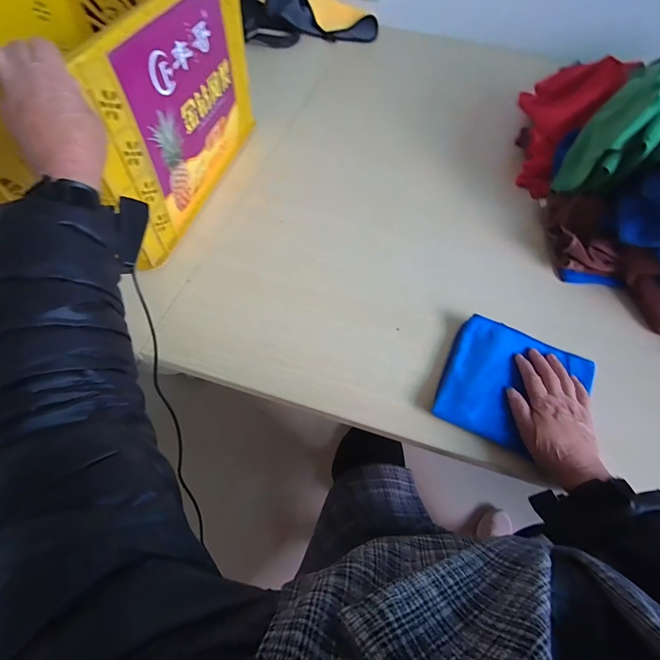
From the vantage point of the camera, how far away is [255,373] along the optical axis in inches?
19.29

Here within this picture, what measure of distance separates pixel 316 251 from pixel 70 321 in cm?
42.3

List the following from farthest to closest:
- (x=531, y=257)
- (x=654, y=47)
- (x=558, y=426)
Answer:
(x=654, y=47) → (x=531, y=257) → (x=558, y=426)

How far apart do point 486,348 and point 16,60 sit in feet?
1.93

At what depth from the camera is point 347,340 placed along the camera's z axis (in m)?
0.54

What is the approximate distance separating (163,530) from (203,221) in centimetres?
56.4

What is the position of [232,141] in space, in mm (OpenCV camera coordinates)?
(-198, -383, 728)

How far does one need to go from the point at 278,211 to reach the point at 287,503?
879mm

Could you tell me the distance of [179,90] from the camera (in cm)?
51.6

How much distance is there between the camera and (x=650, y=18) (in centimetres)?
95.0

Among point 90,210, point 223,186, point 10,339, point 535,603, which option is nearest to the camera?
point 535,603

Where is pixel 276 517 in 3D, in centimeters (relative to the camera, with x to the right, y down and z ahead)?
(-16.2, 56.9, 108.9)

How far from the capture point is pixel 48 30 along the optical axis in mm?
719

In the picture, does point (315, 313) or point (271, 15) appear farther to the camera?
point (271, 15)

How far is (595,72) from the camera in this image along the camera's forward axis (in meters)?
0.72

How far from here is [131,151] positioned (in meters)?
0.46

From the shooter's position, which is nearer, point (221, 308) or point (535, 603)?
point (535, 603)

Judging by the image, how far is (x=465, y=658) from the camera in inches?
6.50

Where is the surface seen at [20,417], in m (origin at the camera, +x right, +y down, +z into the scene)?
(-0.188, 0.053, 0.217)

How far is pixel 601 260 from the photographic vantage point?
59.0 cm

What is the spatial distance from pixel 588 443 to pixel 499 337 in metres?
0.17

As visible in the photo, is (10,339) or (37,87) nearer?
(10,339)

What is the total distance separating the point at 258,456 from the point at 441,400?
80.9 centimetres
